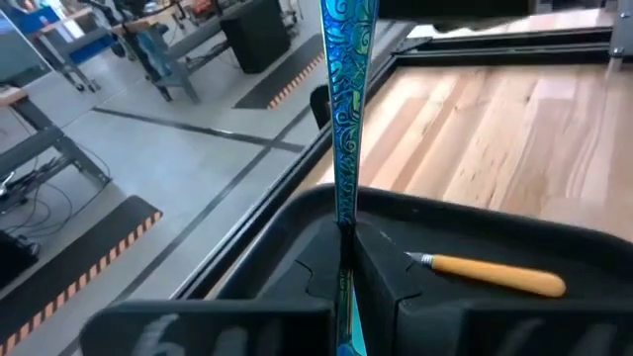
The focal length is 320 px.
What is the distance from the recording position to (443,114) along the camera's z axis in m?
0.46

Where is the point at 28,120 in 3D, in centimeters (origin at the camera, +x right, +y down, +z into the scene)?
(-203.6, -42.4, 222.3)

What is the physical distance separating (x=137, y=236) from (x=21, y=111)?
127.4 cm

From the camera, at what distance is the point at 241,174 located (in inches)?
82.34

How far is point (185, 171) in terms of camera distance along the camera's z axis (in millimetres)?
2338

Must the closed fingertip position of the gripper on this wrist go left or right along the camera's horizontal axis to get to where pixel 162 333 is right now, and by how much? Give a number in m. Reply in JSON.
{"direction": "left", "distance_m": 0.028}

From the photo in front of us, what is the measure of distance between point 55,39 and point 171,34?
2402mm

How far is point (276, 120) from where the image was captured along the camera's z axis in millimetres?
2487

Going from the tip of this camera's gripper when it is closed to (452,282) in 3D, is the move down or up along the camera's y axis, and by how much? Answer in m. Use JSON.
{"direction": "down", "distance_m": 0.071}

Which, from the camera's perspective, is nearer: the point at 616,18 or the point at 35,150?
the point at 616,18

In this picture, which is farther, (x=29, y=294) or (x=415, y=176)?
(x=29, y=294)

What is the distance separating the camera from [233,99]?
10.015ft

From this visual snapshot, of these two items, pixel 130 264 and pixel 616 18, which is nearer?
pixel 616 18

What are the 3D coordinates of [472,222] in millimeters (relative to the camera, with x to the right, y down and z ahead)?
(147, 40, 304)

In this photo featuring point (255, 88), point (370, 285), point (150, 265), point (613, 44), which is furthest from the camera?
point (255, 88)

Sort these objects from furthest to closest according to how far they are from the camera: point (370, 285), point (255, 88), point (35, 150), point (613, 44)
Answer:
point (255, 88), point (35, 150), point (613, 44), point (370, 285)

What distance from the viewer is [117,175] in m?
2.64

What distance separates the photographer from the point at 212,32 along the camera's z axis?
3.42m

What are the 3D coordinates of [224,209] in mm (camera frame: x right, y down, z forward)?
(-556, 168, 1886)

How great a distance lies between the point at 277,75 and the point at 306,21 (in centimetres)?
143.2

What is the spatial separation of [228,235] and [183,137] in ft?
8.72

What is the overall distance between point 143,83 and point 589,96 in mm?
4992

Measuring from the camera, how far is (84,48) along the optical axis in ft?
15.73

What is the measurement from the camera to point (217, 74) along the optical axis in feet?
12.27

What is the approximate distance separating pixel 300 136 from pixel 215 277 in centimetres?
188.4

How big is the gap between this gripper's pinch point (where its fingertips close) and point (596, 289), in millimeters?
248

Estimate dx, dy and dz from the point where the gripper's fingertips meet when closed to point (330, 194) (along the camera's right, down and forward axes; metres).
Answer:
(0.005, -0.002, 0.281)
